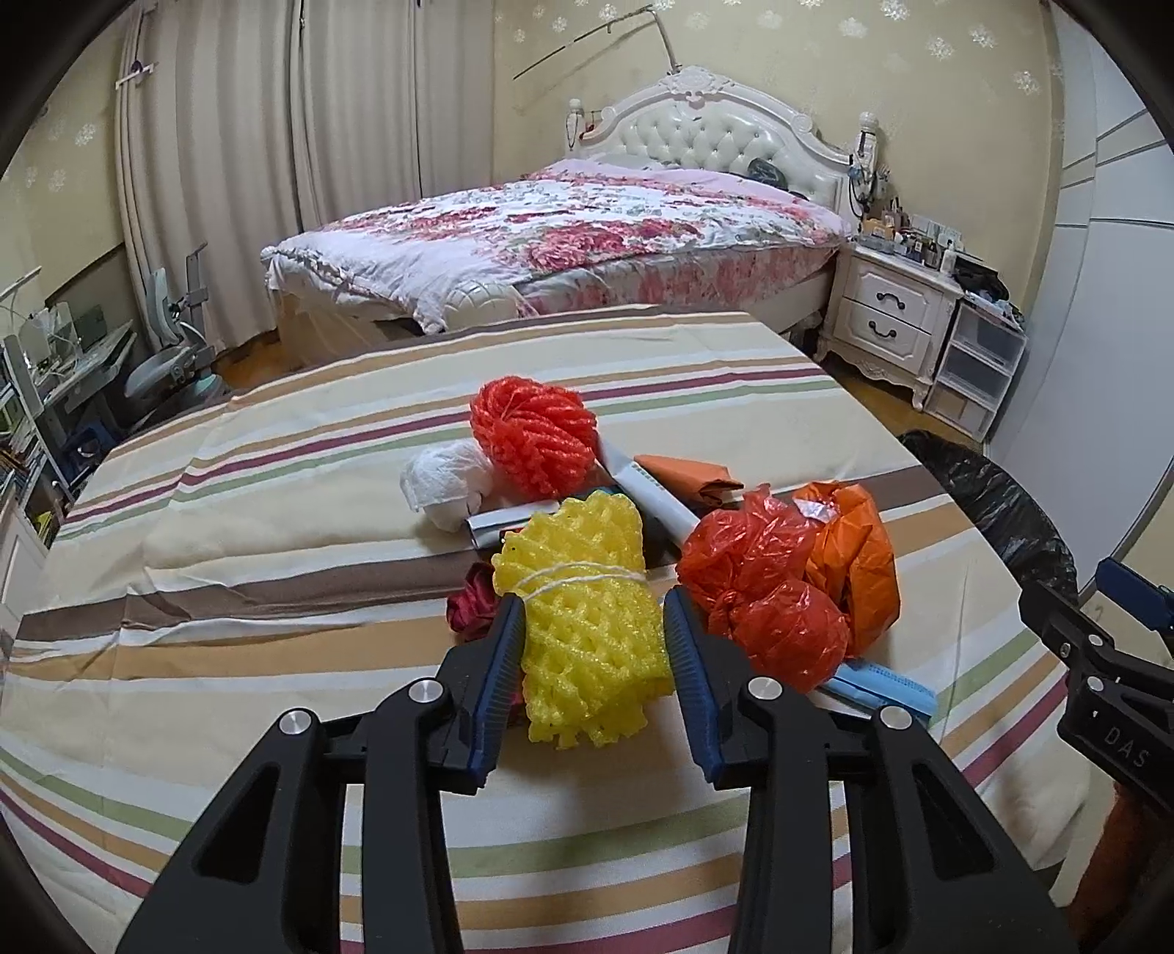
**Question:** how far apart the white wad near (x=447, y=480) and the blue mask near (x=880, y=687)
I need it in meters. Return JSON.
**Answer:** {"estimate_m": 0.214}

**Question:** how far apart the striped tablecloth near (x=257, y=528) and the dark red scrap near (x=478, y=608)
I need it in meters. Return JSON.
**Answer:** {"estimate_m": 0.171}

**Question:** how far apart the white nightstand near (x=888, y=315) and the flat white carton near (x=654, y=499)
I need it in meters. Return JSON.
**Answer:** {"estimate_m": 1.800}

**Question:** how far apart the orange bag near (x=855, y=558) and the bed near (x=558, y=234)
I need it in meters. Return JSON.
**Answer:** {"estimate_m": 0.751}

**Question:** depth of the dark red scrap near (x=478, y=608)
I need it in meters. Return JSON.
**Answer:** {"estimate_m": 0.168}

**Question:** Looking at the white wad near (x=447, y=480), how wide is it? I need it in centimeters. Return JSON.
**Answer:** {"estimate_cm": 4.6}

